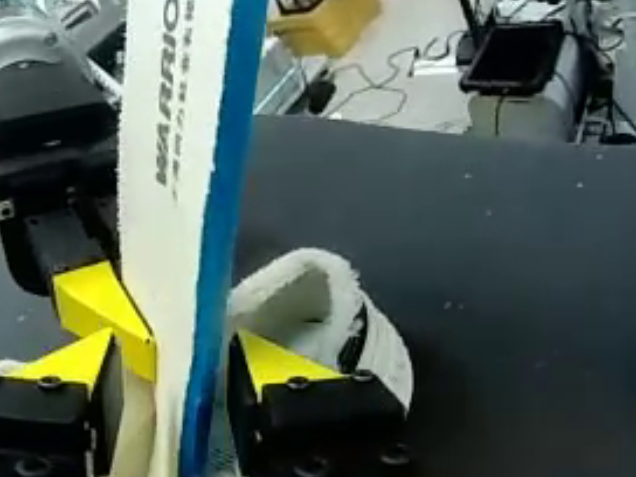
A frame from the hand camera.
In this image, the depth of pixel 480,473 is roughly 147 mm.
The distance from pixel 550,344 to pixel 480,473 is 51 mm.
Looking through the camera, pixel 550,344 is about 166 mm away.
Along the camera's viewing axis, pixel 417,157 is 268 mm out.
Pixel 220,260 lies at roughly 94 mm from the camera.
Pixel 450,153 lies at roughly 259 mm from the camera.
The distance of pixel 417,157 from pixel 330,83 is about 1789 mm.
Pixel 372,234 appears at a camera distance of 245 mm.
